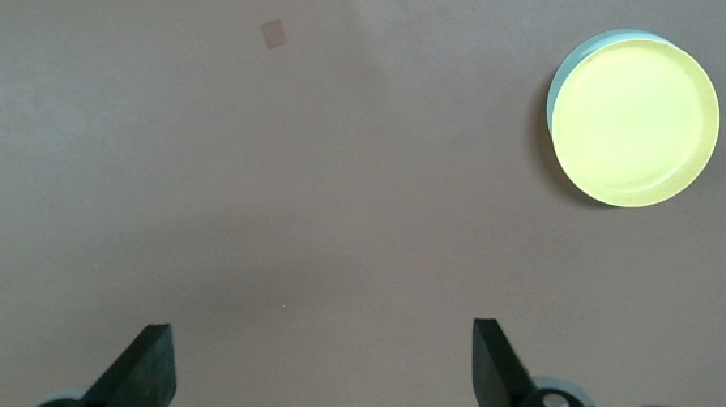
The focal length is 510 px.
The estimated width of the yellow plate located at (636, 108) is 18.6 cm.
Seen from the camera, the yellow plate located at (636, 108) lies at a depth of 57.7 cm.
